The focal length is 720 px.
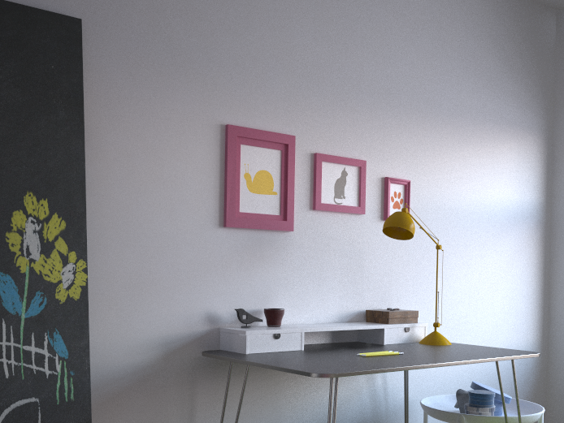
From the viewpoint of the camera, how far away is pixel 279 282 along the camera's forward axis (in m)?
3.28

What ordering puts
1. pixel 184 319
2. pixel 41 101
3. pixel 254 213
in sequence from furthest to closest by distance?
pixel 254 213
pixel 184 319
pixel 41 101

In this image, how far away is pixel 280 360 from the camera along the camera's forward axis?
2730 mm

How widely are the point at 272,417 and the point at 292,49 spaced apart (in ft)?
5.57

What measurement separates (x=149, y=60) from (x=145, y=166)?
0.42 meters

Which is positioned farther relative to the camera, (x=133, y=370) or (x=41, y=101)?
(x=133, y=370)

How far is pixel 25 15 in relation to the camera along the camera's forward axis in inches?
103

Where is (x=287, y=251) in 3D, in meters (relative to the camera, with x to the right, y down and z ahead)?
(0.02, 0.18, 3.32)

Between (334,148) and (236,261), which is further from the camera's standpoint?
(334,148)

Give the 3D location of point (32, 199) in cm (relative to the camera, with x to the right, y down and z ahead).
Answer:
(-86, -4, 252)

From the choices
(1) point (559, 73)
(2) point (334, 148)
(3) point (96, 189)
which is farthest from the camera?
(1) point (559, 73)

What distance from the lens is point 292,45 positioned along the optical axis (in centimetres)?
341

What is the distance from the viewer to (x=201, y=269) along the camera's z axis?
9.95 feet

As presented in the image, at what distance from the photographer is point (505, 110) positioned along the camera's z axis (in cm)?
441

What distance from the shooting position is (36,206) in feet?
8.28

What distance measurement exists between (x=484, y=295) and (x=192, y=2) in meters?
2.36

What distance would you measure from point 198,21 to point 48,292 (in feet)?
4.31

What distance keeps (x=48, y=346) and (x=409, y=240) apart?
205 cm

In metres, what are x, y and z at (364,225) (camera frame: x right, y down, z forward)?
(0.42, 0.07, 3.64)

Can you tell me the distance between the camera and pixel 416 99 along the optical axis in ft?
12.9

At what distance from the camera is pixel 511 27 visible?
4.48 metres

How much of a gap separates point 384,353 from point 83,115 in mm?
1507

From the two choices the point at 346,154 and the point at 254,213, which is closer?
the point at 254,213
